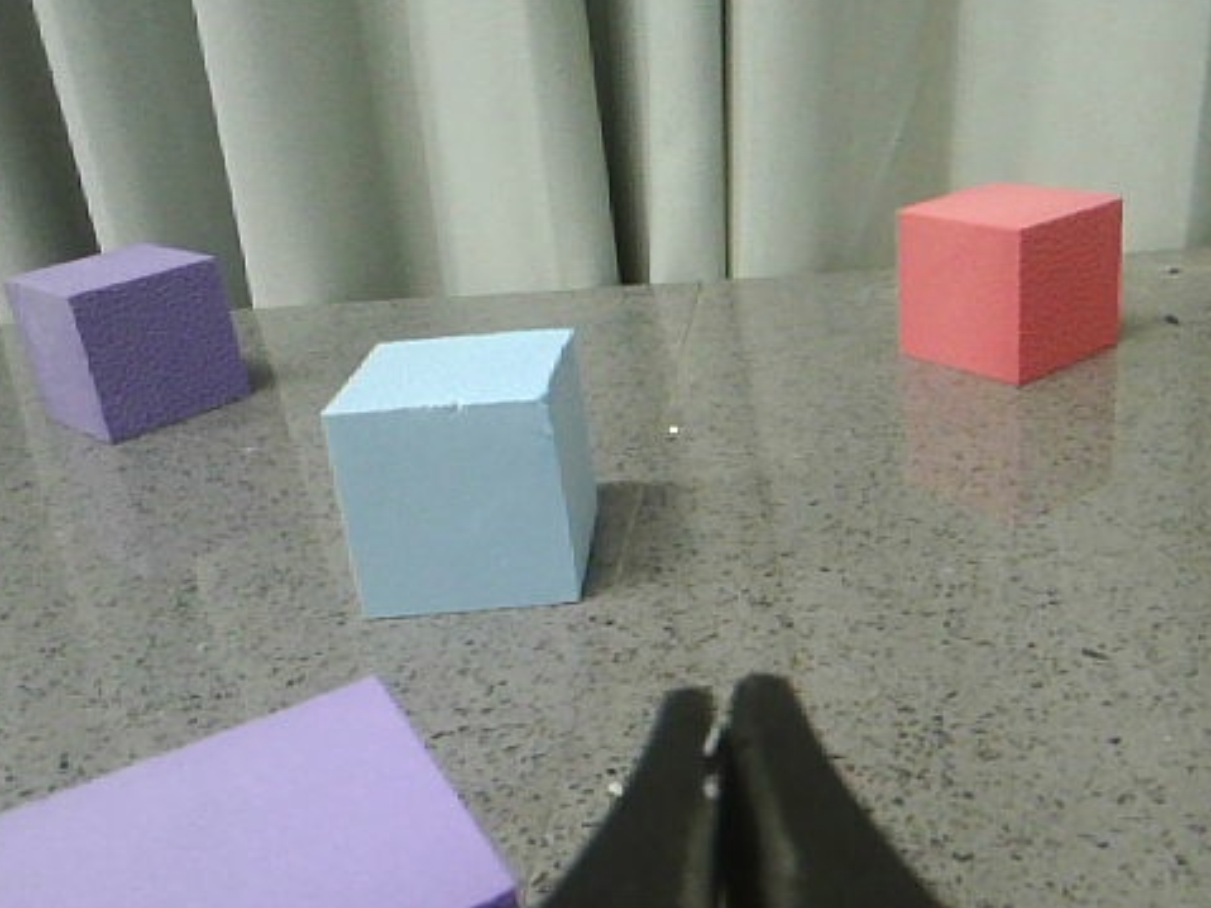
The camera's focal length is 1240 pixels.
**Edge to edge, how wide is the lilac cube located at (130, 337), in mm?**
80 millimetres

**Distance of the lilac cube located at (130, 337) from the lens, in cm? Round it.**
48 centimetres

